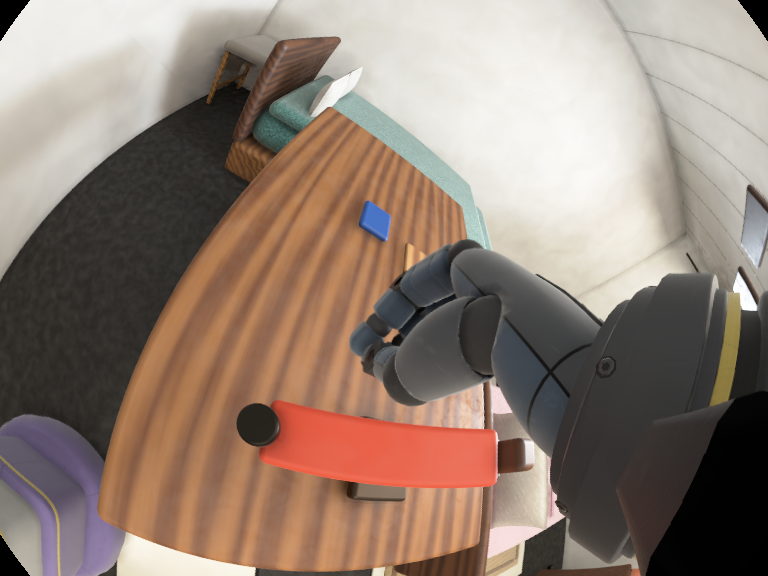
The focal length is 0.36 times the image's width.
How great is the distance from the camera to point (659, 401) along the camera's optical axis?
0.069 feet

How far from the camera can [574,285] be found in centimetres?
330.2

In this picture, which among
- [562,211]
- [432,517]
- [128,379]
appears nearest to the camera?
[432,517]

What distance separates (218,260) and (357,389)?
0.987ft

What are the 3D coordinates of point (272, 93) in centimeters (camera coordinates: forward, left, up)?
(111.5, 58.9, 102.7)

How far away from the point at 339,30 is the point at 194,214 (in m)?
1.732

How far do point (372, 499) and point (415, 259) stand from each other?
0.531m

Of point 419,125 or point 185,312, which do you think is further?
point 419,125

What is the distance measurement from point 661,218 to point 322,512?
419.0 centimetres

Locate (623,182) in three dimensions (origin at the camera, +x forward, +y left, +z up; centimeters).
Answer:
(197.6, -253.7, 111.8)

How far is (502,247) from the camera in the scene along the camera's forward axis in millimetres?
2990

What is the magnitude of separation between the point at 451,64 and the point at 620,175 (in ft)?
6.692

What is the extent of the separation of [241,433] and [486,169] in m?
2.651

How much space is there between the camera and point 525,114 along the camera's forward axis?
1.780 m

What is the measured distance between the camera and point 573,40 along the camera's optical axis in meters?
1.137

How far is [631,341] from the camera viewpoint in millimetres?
32

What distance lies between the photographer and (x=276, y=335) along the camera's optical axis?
38.1 cm

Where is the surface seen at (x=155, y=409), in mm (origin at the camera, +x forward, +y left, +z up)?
(225, 273, -145)

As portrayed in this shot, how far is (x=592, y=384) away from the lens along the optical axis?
0.114 feet

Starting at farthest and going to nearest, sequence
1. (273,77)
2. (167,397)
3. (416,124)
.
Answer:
(416,124) → (273,77) → (167,397)

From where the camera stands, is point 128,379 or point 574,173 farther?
point 574,173

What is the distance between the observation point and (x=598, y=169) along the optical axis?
77.56 inches

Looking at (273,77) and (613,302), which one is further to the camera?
(613,302)
